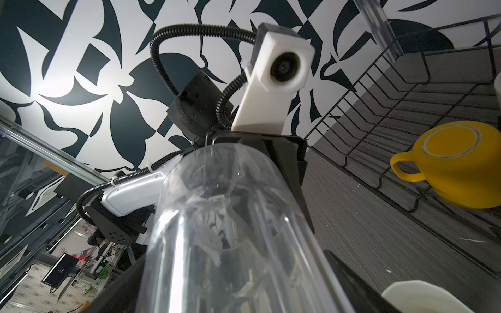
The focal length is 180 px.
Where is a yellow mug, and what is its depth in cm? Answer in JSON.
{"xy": [447, 148], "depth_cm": 22.2}
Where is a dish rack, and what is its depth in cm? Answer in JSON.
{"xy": [430, 89], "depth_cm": 41.7}
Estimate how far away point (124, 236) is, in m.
0.361
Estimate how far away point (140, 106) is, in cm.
57.4
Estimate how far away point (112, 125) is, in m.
0.586
